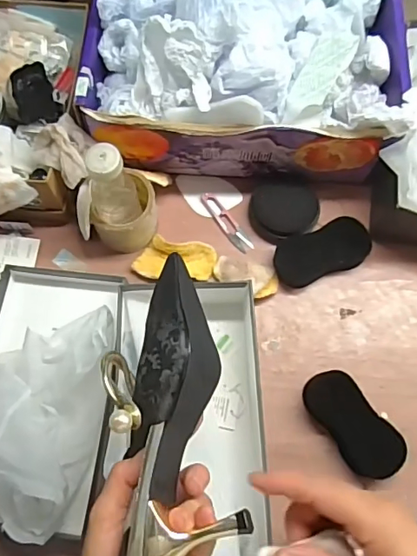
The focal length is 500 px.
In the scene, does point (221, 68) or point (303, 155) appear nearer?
point (221, 68)

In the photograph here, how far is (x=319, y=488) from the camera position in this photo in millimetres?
306

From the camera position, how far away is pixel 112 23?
2.016ft

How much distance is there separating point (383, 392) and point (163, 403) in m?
0.394

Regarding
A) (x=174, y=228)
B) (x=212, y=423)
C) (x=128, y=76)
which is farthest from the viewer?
(x=174, y=228)

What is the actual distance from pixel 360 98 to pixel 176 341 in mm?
418

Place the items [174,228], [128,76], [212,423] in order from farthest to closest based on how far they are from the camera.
[174,228] > [128,76] > [212,423]

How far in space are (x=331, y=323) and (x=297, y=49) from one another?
355 mm

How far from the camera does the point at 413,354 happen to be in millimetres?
656

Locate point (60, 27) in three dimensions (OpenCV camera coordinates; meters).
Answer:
(-0.223, -0.377, 0.721)

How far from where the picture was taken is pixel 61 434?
58.4cm

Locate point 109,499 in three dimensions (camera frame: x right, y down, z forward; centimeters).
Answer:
(-6.6, 14.6, 33.3)

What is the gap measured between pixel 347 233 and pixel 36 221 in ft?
1.369

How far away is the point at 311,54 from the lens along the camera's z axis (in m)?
0.623

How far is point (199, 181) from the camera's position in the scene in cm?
72.5

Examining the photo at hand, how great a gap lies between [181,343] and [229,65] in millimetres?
368

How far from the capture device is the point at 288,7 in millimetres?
625

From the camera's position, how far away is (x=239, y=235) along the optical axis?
2.286 ft

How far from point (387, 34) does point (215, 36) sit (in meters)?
0.230

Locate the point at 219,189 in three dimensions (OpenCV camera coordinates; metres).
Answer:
(0.015, -0.128, 0.721)

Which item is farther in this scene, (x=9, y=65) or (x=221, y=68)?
(x=9, y=65)

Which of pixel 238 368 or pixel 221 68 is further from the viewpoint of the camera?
pixel 238 368

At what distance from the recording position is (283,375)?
0.641 meters
